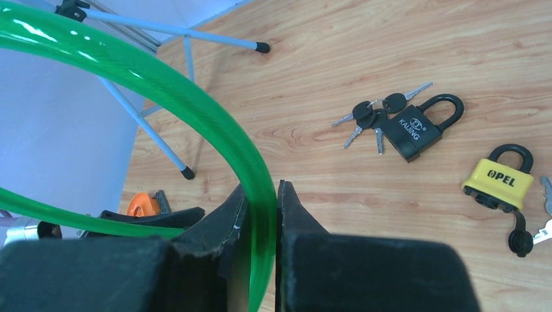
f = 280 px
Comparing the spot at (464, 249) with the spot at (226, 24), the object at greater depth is the spot at (226, 24).
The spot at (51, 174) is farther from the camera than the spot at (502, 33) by 32 cm.
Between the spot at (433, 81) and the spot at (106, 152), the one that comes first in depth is the spot at (433, 81).
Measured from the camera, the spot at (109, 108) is 76 cm away.
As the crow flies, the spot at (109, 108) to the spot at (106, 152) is 12 cm.
